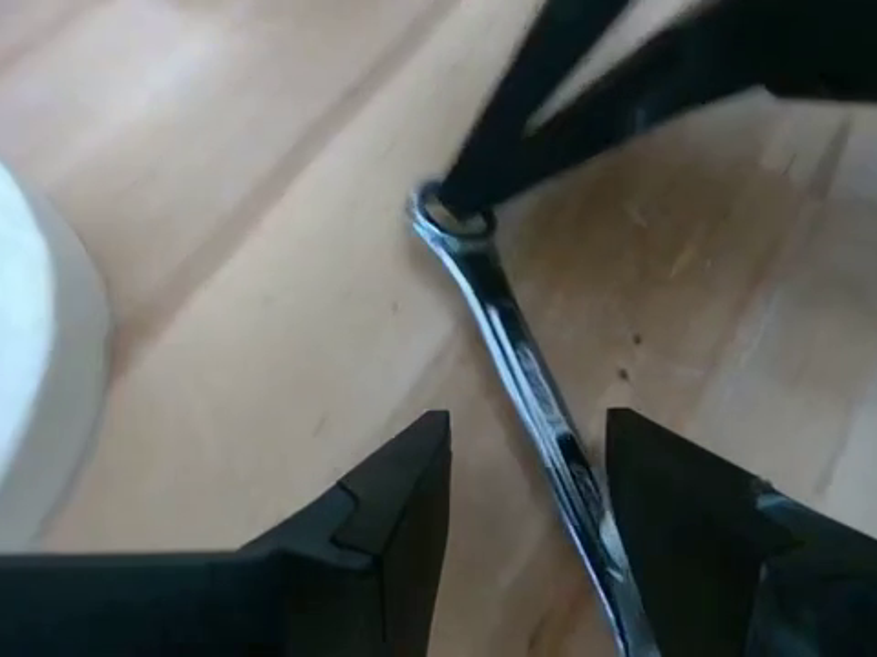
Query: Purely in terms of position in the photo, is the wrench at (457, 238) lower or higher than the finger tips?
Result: higher
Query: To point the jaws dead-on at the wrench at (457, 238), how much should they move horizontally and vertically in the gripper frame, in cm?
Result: left: 1.3; up: 2.9
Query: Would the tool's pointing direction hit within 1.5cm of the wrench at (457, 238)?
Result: nope
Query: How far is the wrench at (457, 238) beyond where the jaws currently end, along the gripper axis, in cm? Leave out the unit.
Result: 3.3
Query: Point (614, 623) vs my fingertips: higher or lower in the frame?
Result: lower
